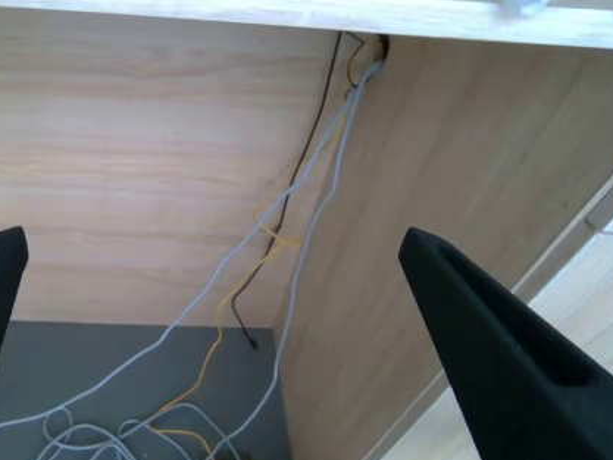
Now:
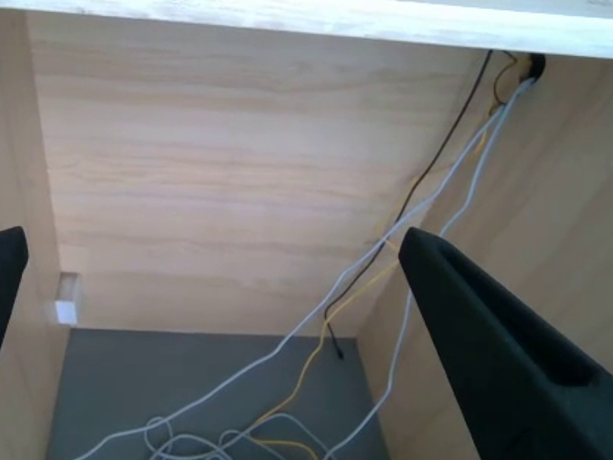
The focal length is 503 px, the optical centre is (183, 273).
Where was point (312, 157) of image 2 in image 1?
[186, 144]
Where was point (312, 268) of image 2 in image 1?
[212, 257]
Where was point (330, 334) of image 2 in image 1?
[238, 324]
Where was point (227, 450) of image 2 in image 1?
[124, 439]
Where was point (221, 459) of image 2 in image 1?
[117, 448]
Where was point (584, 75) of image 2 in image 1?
[412, 55]
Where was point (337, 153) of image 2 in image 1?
[210, 139]
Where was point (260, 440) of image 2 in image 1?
[160, 429]
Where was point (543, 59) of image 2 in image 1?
[387, 40]
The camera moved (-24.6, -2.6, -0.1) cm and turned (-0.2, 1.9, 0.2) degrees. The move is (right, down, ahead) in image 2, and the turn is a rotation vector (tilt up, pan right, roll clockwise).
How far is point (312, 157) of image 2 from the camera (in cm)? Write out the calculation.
Match in image 1: (186, 144)
Lens distortion: small
With the camera's turn undone = (186, 144) rotated by (0.2, -1.9, -0.2) degrees = (169, 142)
Shift in x = 169 − 312 = -143 px
Pixels from centre = 169 − 183 = -14 px
Depth = (focal length × move right − pixels from centre × move ahead) ÷ shift = (503 × (-24.6) − (-14) × (-0.1)) ÷ (-143) = (-12373.8 − 1.4) ÷ (-143) = -12375.2 ÷ (-143) = 86.5 cm
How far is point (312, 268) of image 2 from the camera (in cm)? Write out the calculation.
Match in image 1: (212, 257)
Lens distortion: small
With the camera's turn undone = (212, 257) rotated by (0.2, -1.9, -0.2) degrees = (195, 255)
Shift in x = 195 − 312 = -117 px
Pixels from centre = 195 − 183 = 12 px
Depth = (focal length × move right − pixels from centre × move ahead) ÷ shift = (503 × (-24.6) − 12 × (-0.1)) ÷ (-117) = (-12373.8 − (-1.2)) ÷ (-117) = -12372.6 ÷ (-117) = 105.7 cm
